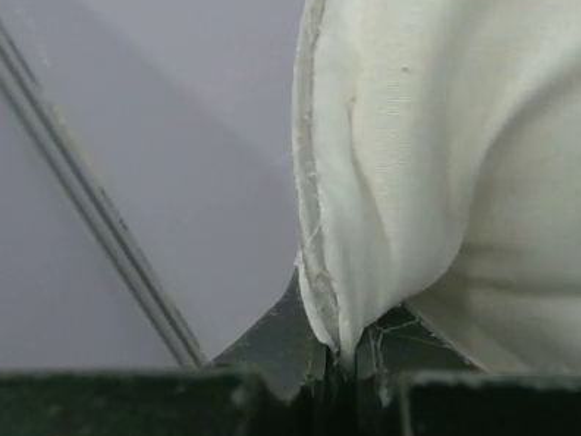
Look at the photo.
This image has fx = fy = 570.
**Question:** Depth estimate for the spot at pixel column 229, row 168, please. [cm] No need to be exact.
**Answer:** about 58 cm

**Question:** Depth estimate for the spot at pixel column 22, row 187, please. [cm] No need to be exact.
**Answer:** about 72 cm

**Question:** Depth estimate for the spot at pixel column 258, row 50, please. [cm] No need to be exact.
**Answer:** about 47 cm

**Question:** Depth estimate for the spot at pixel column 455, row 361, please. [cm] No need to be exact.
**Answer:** about 8 cm

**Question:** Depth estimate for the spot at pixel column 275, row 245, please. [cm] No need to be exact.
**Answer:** about 61 cm

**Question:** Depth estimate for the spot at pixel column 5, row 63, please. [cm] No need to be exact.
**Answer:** about 67 cm

